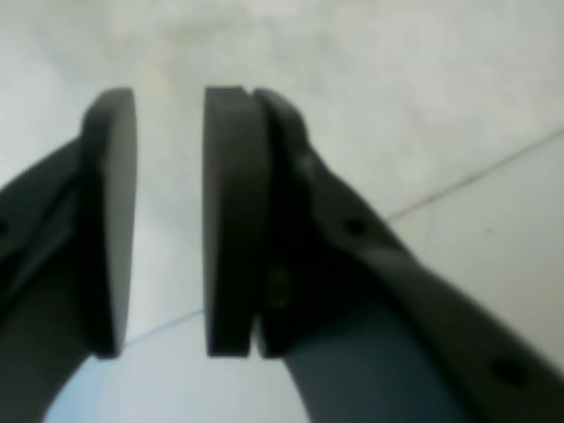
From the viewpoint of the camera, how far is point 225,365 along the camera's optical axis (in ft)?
0.600

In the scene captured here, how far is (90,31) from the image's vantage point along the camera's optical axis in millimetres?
178

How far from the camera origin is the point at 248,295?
0.317 feet

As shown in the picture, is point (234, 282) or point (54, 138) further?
point (54, 138)

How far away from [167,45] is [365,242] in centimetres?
11.5

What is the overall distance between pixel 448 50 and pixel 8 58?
12.8cm

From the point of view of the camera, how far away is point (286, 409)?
18.3 centimetres

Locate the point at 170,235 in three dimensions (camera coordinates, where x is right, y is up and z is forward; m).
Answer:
(-0.033, -0.007, 0.181)

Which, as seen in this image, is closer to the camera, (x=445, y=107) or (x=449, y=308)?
(x=449, y=308)

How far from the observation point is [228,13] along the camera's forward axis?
17.9 centimetres

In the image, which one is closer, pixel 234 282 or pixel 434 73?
pixel 234 282

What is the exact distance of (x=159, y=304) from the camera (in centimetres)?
18.2

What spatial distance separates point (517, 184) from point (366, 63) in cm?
5.2

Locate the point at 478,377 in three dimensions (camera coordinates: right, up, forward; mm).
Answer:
(18, -16, 65)

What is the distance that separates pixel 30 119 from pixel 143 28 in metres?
0.044

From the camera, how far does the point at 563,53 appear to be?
0.179m

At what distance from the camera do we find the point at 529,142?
0.592 feet

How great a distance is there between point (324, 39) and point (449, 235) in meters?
0.064

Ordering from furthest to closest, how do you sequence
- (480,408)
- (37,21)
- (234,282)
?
(37,21)
(234,282)
(480,408)

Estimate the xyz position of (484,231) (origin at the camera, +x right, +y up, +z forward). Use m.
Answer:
(0.054, -0.005, 0.182)

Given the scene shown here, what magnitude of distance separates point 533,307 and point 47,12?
161 mm

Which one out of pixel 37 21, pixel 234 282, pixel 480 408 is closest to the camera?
pixel 480 408

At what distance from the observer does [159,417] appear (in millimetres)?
184
